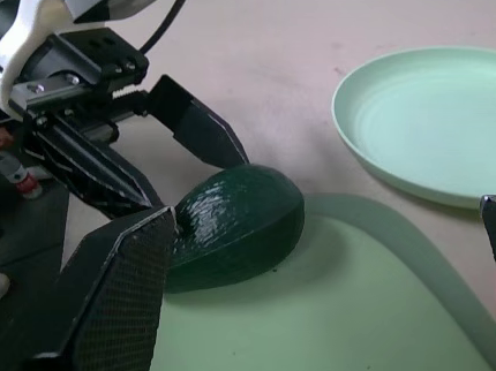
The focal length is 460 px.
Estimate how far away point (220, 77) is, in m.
0.419
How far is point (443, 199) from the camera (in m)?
0.262
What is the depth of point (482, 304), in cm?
21.7
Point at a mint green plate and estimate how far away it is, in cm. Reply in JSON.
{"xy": [456, 126], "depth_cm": 32.9}
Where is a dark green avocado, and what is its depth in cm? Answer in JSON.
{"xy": [240, 220], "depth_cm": 21.3}
